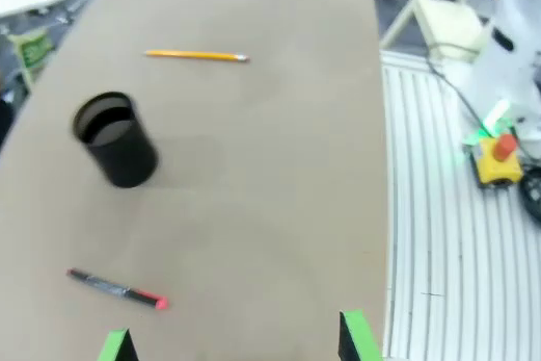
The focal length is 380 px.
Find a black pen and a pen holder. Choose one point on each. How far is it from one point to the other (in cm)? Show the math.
Black pen: at (115, 287), depth ≈ 43.1 cm
Pen holder: at (115, 140), depth ≈ 40.6 cm
Offset across the image ≈ 16.9 cm
Depth offset = 43.1 - 40.6 = 2.5 cm
Total distance = √(offset across the image² + depth offset²) = √(16.9² + 2.5²) = 17.1 cm
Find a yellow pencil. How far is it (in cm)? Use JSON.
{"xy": [196, 55], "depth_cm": 57.5}
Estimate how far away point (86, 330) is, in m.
0.422
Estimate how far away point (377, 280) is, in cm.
41.4
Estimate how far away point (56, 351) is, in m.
0.414
